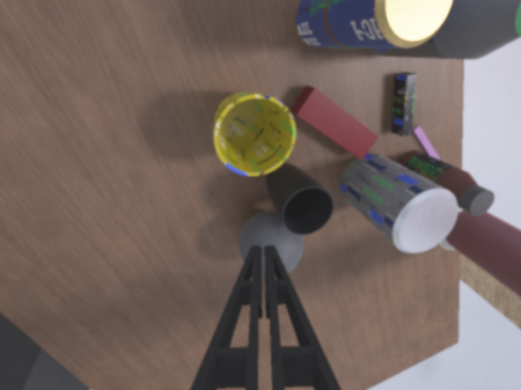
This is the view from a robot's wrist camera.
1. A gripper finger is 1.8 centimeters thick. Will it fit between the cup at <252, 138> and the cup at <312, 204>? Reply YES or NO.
YES
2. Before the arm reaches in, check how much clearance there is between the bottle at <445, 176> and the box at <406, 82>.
3.5 centimeters
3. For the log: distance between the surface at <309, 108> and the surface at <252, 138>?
6.7 centimeters
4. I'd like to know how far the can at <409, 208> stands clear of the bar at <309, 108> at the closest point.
0.7 centimeters
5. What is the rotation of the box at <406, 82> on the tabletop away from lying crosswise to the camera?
81 degrees
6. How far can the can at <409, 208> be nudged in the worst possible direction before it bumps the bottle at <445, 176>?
0.9 centimeters
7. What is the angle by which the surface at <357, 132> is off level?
0 degrees
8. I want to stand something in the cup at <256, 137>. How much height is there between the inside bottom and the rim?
6.2 centimeters
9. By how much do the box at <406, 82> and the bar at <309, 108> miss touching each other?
3.3 centimeters
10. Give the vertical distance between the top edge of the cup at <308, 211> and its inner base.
7.5 centimeters
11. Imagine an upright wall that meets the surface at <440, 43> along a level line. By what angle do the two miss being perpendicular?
90 degrees
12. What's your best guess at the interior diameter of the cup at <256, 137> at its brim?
6.5 centimeters
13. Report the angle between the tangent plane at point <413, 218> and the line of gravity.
90 degrees
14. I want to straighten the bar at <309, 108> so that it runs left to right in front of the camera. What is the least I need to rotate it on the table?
34 degrees
